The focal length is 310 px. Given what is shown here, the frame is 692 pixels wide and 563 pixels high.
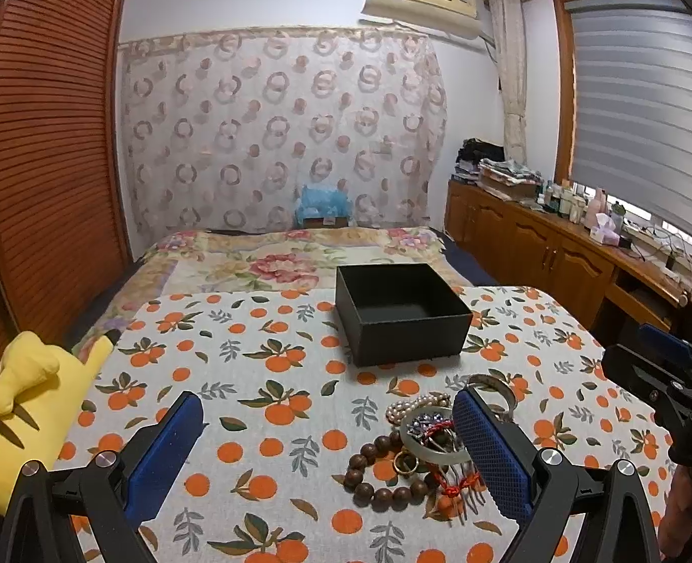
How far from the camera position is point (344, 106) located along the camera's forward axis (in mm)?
1907

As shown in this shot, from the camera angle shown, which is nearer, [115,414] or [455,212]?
[115,414]

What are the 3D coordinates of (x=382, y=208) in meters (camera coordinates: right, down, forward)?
(0.274, -0.536, 2.248)

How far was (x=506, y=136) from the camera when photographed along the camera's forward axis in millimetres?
1878

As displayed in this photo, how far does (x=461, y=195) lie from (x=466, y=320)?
209.4cm

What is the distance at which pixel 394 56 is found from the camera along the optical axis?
1.77m

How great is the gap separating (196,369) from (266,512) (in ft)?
0.57

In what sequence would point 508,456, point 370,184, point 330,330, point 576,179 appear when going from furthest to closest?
1. point 370,184
2. point 576,179
3. point 330,330
4. point 508,456

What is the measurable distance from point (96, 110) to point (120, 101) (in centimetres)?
116.6

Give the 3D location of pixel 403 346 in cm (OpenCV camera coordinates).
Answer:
(6.0, 6.7, 31.2)

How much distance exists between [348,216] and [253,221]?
0.68 metres

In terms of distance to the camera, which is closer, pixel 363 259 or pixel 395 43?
pixel 363 259

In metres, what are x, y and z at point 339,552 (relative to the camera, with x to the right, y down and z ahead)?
(-0.001, 0.175, 0.145)

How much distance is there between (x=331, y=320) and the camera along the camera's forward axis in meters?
0.39

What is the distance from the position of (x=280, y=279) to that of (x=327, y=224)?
971mm

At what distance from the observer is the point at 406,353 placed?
12.53 inches

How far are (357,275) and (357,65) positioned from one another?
203.2 cm

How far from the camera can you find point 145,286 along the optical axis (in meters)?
0.89

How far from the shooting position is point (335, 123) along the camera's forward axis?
195.4 cm

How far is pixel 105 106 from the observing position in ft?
2.60

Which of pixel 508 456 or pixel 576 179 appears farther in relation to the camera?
pixel 576 179

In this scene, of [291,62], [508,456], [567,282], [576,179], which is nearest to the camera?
[508,456]

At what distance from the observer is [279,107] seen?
71.81 inches
